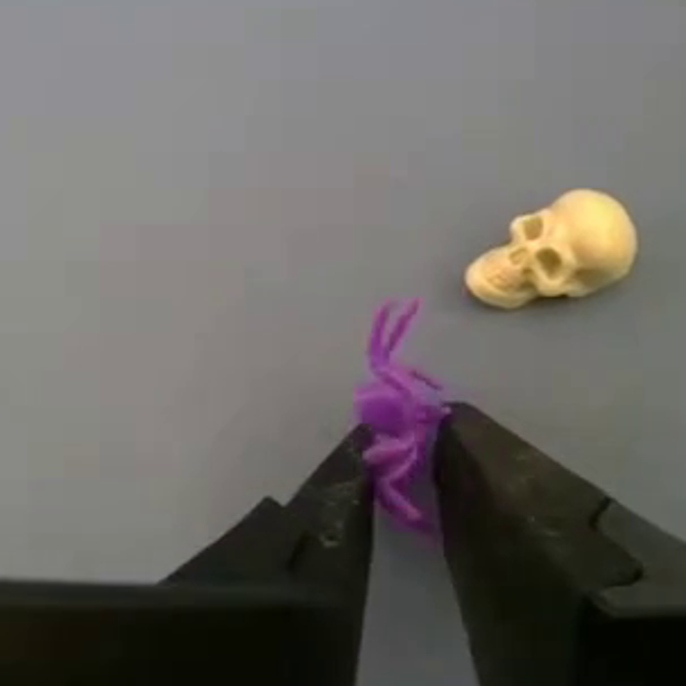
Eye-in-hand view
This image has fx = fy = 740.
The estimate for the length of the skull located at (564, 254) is 22 mm.
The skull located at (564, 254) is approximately 13 mm in width.
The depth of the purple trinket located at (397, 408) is 96 mm.
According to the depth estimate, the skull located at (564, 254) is 92 mm from the camera.
